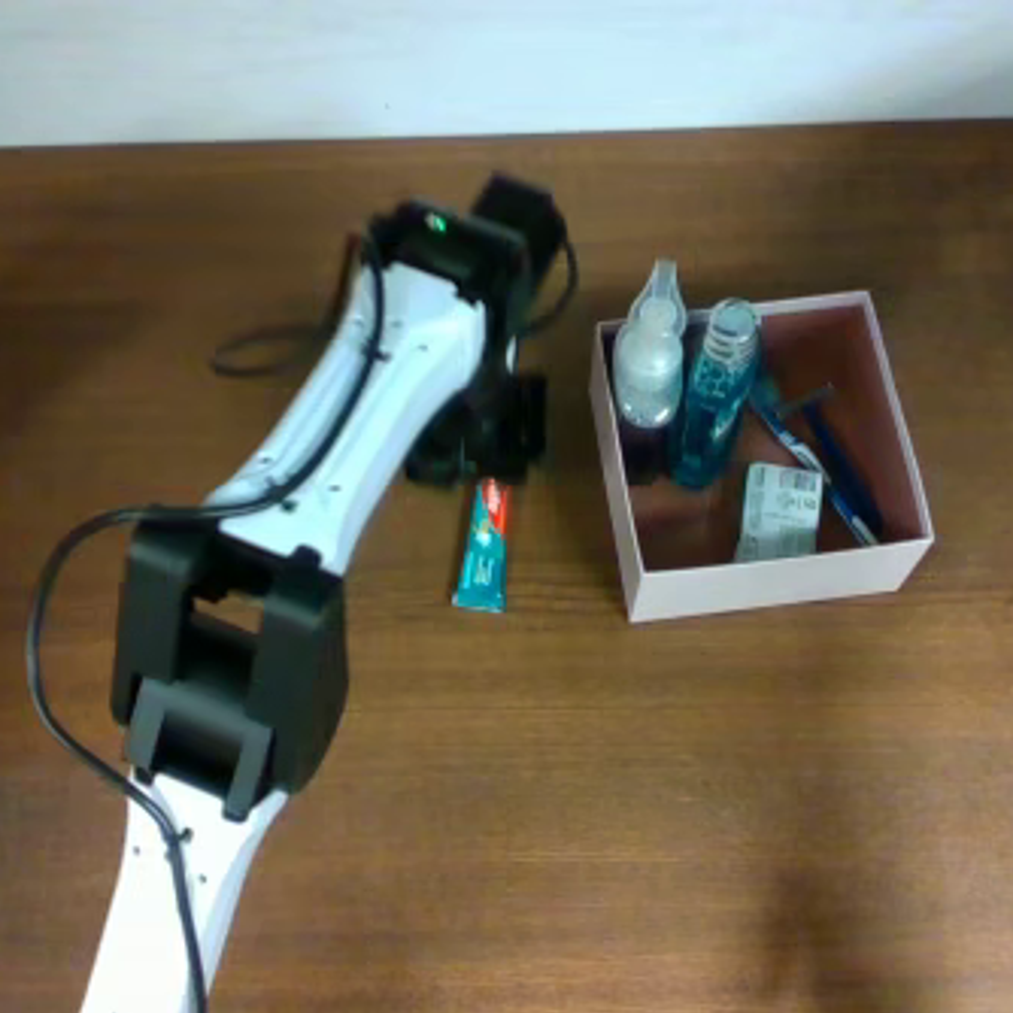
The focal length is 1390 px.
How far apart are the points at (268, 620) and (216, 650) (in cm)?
6.0
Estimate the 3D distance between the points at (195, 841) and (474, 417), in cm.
30.0
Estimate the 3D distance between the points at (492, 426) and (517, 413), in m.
0.036
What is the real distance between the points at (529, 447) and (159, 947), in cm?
36.4
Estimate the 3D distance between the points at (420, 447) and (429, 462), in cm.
1.1
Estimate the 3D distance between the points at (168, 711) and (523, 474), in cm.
31.9
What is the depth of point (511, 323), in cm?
70.4
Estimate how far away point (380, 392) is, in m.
0.628
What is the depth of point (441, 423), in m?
0.810
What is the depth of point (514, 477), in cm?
85.8
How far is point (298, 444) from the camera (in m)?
0.607
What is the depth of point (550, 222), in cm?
79.1
